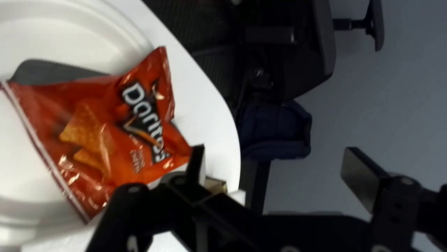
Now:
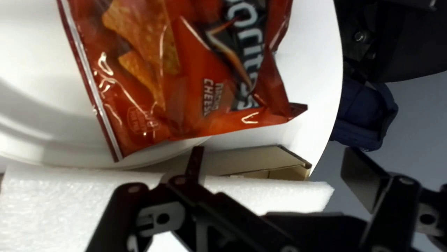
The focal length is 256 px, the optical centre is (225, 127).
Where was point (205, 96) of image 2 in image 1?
[133, 160]
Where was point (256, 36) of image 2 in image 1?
[153, 118]
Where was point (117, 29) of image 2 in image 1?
[70, 140]
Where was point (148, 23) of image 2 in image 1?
[89, 132]
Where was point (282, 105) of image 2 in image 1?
[186, 149]
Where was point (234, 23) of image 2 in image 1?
[139, 115]
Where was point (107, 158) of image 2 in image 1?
[80, 223]
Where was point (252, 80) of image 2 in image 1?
[160, 142]
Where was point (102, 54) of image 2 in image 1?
[62, 156]
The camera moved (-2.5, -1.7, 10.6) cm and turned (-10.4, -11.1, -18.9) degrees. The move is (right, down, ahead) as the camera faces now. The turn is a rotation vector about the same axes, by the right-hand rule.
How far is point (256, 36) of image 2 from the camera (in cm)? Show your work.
Match in image 1: (153, 118)
Lens distortion: small
Corrected for the turn = (153, 118) rotated by (10.4, 11.1, 18.9) degrees = (217, 57)
Parallax in x = 217 - 256 = -39 px
Pixels from centre = 217 - 225 = -8 px
Depth = (focal length · move right - pixels from centre · move ahead) / parallax = (256 · (-2.5) - (-8) · 10.6) / (-39) = (-640 - (-84.8)) / (-39) = -555.2 / (-39) = 14.2 cm
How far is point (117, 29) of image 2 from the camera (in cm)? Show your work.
Match in image 1: (70, 140)
Lens distortion: small
Corrected for the turn = (70, 140) rotated by (10.4, 11.1, 18.9) degrees = (139, 55)
Parallax in y = 55 - 29 = 26 px
Pixels from centre = 55 - 127 = -72 px
Depth = (focal length · move down - pixels from centre · move ahead) / parallax = (256 · (-1.7) - (-72) · 10.6) / 26 = (-435.2 - (-763.2)) / 26 = 328 / 26 = 12.6 cm
